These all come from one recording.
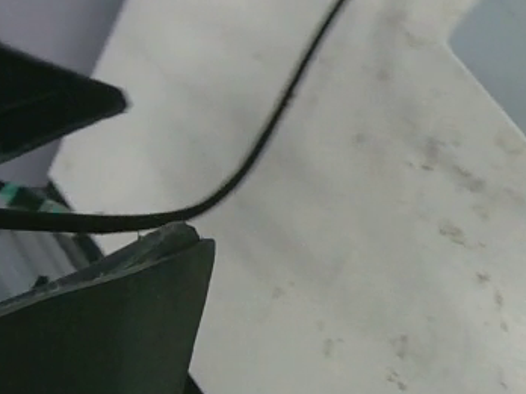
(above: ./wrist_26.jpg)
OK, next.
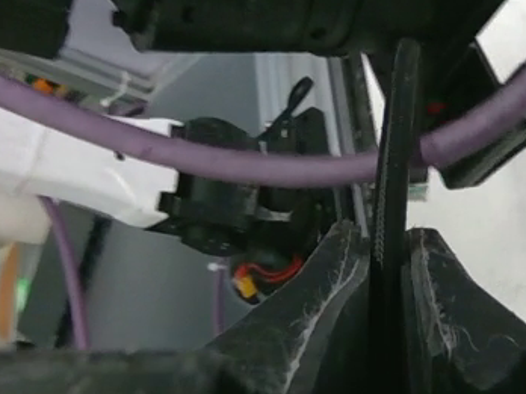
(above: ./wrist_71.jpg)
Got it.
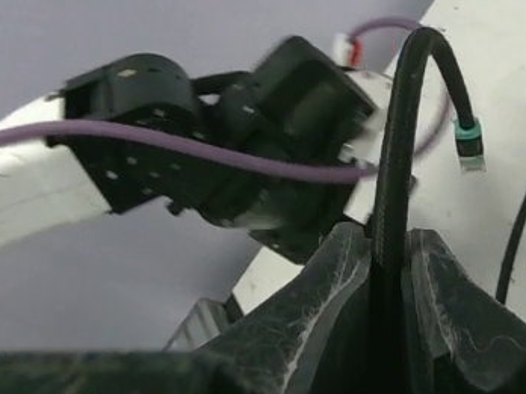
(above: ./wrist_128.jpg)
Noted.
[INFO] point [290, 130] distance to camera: 39.1 cm.
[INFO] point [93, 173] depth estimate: 37.2 cm.
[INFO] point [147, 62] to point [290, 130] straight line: 9.1 cm.
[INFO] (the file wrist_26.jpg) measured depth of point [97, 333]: 10.3 cm.
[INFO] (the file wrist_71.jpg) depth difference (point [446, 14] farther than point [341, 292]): 12.6 cm.
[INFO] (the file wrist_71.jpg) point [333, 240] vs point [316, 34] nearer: Point [333, 240].
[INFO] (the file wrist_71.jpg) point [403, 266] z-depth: 11.7 cm.
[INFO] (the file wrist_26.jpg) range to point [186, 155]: 60.0 cm.
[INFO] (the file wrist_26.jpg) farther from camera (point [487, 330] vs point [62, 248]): Point [62, 248].
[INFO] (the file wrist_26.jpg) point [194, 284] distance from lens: 14.7 cm.
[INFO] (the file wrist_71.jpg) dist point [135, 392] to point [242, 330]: 5.5 cm.
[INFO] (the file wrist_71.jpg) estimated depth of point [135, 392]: 3.4 cm.
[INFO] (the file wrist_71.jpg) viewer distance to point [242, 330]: 8.8 cm.
